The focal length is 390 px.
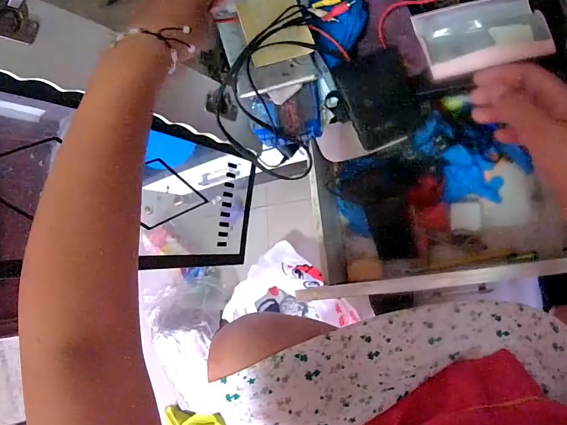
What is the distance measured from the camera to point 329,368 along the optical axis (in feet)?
1.23

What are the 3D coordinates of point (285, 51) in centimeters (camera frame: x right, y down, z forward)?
(-0.4, -19.1, 43.4)

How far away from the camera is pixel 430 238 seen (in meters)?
0.58

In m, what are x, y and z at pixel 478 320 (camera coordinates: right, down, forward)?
(0.234, 0.128, 0.411)

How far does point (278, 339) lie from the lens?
1.239 feet

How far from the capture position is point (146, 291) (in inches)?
36.28

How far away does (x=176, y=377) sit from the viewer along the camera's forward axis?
842 millimetres

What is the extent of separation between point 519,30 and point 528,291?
1.485 feet

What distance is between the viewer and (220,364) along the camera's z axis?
1.180 feet

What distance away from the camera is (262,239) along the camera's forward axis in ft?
2.96

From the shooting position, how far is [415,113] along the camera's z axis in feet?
1.50

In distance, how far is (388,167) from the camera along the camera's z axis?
0.57m

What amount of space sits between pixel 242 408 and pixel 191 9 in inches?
18.79

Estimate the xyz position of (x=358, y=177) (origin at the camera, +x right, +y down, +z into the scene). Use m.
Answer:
(0.118, -0.057, 0.611)
